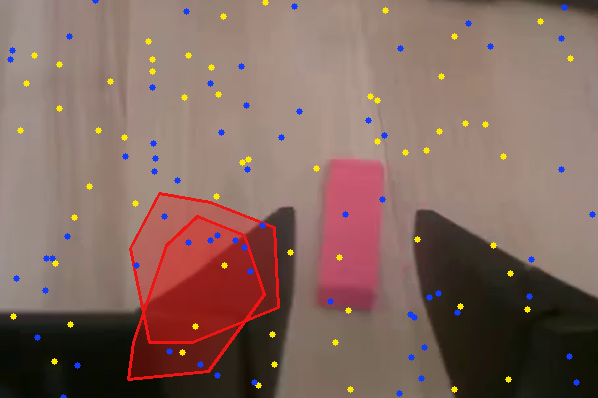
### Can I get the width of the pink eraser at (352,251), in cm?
1.9 cm

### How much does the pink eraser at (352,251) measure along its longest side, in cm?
5.1 cm

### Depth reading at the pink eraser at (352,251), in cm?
14.1 cm

